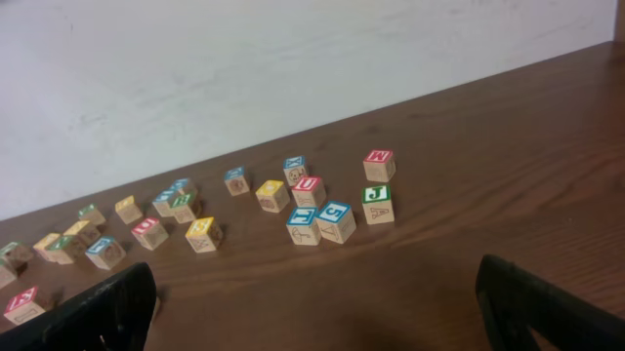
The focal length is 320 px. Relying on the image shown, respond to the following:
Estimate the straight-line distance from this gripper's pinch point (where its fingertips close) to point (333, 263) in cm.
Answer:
23.3

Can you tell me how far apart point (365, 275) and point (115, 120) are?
54.8 cm

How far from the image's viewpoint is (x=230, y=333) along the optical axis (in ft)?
0.936

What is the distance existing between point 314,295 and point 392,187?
17.0 centimetres

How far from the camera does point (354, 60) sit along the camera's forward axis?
56.4 cm

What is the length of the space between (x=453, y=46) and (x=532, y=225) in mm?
393

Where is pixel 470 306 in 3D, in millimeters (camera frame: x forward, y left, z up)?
(244, -125, -103)

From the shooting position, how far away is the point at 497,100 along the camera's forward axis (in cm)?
50.4

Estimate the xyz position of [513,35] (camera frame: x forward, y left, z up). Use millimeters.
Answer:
(560, -364, 247)

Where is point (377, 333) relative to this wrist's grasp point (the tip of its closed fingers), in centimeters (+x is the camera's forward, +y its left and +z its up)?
(15.2, -5.4, -9.1)

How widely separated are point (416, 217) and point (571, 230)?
0.132 m

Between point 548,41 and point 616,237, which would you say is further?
point 548,41

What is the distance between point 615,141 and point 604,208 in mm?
120

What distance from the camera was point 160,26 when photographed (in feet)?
1.704

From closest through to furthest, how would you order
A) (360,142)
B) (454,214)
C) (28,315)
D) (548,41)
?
(454,214) → (28,315) → (360,142) → (548,41)

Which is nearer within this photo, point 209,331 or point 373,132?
point 209,331

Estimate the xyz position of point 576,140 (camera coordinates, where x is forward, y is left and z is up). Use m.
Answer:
(0.368, -0.314, 0.039)

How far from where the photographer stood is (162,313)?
0.330 metres

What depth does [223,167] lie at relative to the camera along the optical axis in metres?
0.588

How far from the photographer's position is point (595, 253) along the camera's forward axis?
0.822ft

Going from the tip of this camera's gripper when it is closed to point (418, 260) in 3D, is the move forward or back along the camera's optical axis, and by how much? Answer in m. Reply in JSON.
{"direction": "forward", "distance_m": 0.199}

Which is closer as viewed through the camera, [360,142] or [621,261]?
[621,261]

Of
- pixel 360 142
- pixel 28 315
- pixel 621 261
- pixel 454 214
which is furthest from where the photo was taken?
pixel 360 142

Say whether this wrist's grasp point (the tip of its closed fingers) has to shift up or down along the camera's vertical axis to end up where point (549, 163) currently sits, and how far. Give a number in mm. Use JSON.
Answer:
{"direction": "up", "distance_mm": 47}

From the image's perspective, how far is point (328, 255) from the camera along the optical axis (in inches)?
13.02

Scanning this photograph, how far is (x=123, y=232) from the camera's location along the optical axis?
49.3 centimetres

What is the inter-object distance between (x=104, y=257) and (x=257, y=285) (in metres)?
0.234
